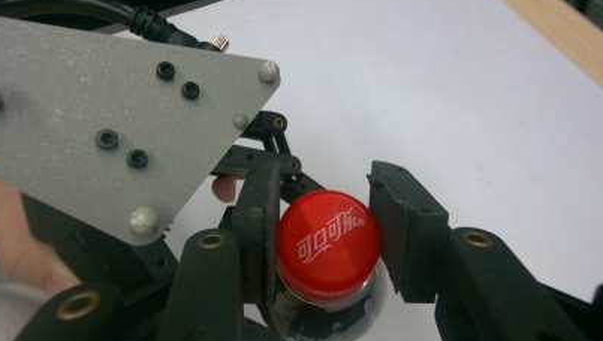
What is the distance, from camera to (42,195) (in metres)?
0.106

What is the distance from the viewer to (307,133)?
33.4cm

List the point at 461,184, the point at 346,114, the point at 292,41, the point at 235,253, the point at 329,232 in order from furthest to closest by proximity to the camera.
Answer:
1. the point at 292,41
2. the point at 346,114
3. the point at 461,184
4. the point at 329,232
5. the point at 235,253

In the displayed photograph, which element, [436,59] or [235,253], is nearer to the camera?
[235,253]

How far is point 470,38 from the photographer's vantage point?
1.265 ft

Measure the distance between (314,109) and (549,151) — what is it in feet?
0.771

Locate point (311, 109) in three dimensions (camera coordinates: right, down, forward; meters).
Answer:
(0.011, -0.065, 0.347)

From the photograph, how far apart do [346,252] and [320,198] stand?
1.8cm

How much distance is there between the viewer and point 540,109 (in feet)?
1.115

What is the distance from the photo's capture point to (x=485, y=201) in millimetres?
299

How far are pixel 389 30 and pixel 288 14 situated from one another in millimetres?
128

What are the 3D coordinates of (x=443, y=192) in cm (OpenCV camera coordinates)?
(13.2, 2.0, 30.4)

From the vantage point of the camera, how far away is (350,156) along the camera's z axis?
1.057 ft

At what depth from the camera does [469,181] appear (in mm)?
308

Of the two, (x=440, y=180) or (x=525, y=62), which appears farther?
(x=525, y=62)

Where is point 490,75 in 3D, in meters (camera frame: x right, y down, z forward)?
(0.209, -0.106, 0.361)

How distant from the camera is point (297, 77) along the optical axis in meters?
0.366

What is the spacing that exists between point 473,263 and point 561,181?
318mm

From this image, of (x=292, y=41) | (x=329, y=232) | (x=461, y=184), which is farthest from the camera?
(x=292, y=41)

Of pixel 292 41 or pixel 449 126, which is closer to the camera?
pixel 449 126

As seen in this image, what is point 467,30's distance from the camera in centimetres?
39.1

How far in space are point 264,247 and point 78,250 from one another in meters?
0.105

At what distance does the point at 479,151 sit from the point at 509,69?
11.9 cm
